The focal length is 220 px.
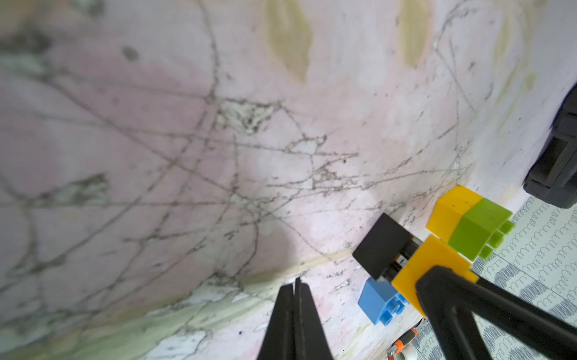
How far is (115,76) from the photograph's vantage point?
0.04m

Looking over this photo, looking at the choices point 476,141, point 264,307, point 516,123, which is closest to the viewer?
point 264,307

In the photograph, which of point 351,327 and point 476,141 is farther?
point 351,327

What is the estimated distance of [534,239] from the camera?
612mm

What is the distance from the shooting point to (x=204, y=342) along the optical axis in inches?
3.81

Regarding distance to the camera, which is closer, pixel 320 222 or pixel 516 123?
pixel 320 222

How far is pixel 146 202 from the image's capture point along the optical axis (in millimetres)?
54

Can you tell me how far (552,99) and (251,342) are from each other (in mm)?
349

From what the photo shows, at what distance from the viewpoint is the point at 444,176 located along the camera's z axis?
156 millimetres

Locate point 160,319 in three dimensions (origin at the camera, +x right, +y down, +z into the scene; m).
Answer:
(-0.043, 0.044, 0.076)

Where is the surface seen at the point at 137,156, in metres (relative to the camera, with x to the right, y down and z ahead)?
(-0.033, -0.005, 0.049)

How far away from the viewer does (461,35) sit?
0.09 metres

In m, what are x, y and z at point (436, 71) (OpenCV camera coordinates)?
(0.063, -0.043, 0.091)

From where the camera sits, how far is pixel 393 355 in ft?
1.58

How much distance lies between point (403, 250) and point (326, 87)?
0.322 feet

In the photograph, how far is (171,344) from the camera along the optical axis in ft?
0.28

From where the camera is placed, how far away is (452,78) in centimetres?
10.0

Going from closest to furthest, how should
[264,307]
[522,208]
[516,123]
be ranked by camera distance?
[264,307] → [516,123] → [522,208]

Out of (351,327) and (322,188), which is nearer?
(322,188)

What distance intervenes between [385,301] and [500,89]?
0.15m

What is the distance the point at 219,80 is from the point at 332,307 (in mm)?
161

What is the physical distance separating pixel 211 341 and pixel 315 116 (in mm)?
100

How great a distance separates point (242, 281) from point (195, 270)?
0.074 ft
